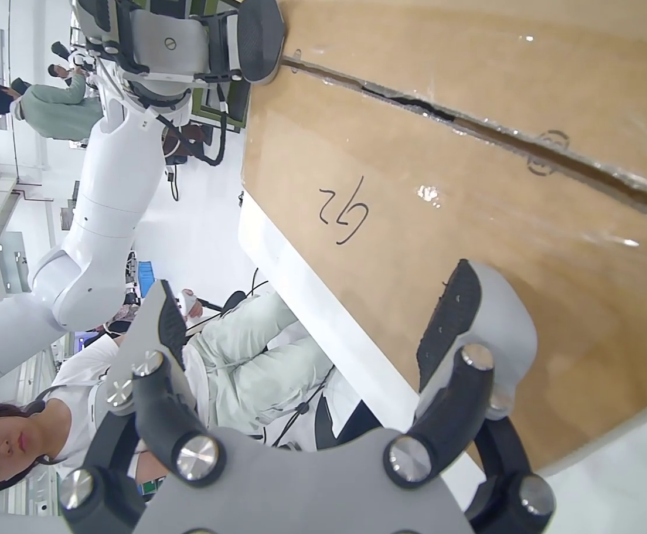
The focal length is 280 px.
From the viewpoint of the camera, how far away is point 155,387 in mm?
70

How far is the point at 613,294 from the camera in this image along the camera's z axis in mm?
81

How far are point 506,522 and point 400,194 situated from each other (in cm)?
12.3

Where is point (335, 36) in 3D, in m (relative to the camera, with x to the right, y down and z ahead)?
(0.007, -0.136, 0.158)

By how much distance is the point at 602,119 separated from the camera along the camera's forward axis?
0.077 metres

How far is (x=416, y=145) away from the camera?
0.129m

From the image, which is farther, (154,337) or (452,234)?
(452,234)

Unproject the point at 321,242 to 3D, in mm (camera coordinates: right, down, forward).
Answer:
(-3, -17, 196)

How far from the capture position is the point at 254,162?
10.19 inches

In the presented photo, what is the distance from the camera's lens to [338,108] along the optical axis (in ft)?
0.545

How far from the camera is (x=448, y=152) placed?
11.8 centimetres

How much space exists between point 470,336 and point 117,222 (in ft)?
1.434

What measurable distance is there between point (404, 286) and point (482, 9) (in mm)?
120

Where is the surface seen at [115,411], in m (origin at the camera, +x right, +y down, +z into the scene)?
(-0.055, 0.038, 0.070)

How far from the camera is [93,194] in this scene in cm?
33.3

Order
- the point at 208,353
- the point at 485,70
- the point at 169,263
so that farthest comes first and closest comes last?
the point at 169,263 → the point at 208,353 → the point at 485,70

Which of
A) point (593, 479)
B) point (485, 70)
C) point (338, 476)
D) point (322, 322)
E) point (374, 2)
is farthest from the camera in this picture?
point (322, 322)

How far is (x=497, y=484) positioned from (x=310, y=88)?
0.215 m

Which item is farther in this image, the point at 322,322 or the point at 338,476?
the point at 322,322

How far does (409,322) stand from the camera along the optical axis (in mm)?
145

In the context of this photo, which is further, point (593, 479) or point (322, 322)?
point (322, 322)

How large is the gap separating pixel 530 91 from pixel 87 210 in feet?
1.495

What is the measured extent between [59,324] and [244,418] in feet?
2.037
